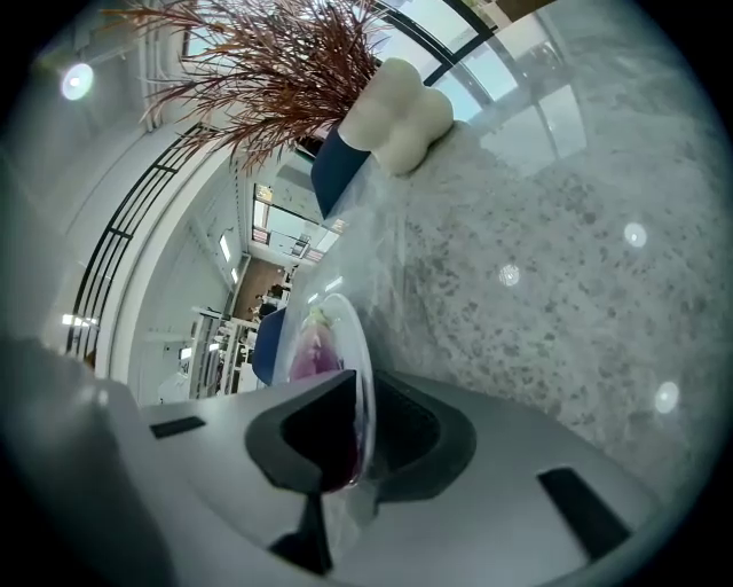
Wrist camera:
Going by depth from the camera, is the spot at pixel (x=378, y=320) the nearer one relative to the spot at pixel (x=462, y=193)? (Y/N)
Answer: N
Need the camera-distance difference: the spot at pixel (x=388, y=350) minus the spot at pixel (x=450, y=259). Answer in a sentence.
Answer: The distance from the camera to the spot at pixel (x=388, y=350) exceeds that to the spot at pixel (x=450, y=259) by 2.3 cm.
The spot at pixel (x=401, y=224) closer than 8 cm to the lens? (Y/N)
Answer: N
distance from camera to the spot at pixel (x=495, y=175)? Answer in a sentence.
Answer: Seen from the camera, the spot at pixel (x=495, y=175) lies at a depth of 7.5 cm.
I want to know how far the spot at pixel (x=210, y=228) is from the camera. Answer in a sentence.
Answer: Seen from the camera, the spot at pixel (x=210, y=228) lies at a depth of 272.6 cm.
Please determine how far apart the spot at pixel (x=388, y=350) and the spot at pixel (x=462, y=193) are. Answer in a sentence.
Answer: The direct distance between the spot at pixel (x=388, y=350) and the spot at pixel (x=462, y=193) works out to 11.6 cm.
